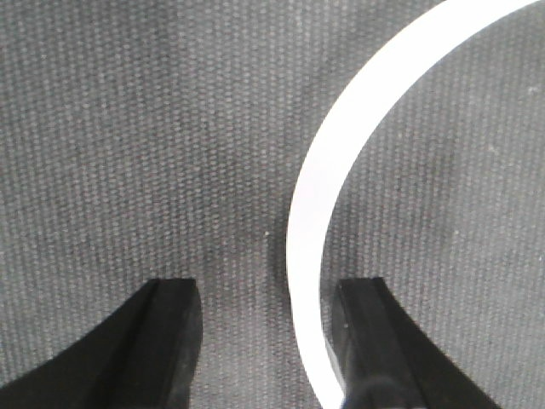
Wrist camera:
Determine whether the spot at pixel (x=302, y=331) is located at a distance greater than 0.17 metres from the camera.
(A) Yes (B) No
B
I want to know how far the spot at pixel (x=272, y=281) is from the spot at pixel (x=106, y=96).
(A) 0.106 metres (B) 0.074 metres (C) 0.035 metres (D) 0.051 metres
B
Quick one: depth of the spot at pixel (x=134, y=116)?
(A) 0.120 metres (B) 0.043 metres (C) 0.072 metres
A
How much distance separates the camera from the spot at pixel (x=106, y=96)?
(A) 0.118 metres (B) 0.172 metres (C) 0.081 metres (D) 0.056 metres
A
